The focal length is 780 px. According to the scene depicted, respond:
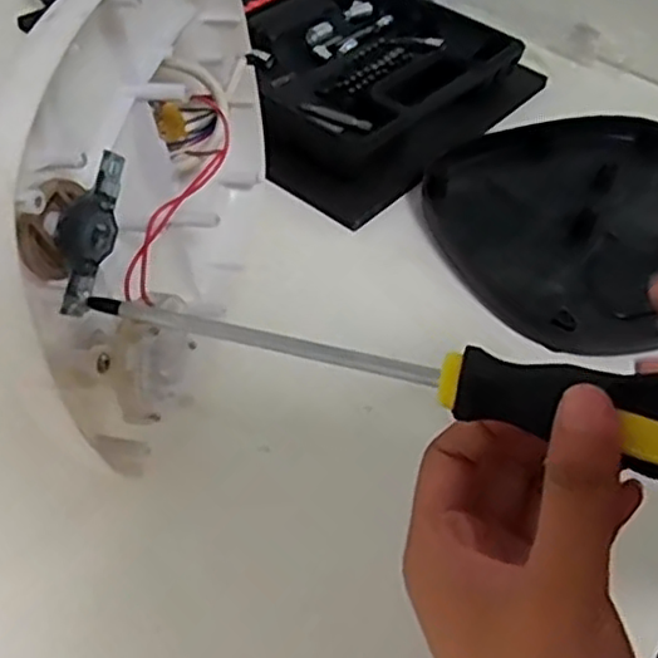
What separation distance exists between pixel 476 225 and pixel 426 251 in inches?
1.32

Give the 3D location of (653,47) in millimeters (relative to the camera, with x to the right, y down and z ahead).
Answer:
(255, -221, 603)

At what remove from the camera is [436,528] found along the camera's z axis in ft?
0.77

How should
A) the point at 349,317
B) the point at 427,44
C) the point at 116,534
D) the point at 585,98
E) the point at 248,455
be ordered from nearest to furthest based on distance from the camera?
the point at 116,534, the point at 248,455, the point at 349,317, the point at 427,44, the point at 585,98

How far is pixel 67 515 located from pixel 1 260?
0.14 metres

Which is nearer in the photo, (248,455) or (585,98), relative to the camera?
(248,455)

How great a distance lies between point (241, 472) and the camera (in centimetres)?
35.8

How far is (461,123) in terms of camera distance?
539 mm

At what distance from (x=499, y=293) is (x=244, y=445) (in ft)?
0.55

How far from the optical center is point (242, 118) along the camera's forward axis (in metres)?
0.43

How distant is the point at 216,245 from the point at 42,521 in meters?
0.17

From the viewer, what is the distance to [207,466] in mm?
356

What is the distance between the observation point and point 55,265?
0.27 m

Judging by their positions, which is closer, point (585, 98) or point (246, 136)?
point (246, 136)

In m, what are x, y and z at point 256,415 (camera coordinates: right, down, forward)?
(-0.034, 0.041, 0.376)

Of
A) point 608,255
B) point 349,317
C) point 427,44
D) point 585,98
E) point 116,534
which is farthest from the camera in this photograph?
point 585,98

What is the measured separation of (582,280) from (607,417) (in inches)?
10.19

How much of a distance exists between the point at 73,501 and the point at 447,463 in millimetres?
165

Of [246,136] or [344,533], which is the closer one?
[344,533]

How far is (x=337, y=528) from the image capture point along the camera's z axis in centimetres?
34.9

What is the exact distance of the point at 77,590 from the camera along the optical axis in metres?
0.31

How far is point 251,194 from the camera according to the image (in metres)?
0.44

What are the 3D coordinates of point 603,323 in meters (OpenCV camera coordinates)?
(0.149, -0.003, 0.429)
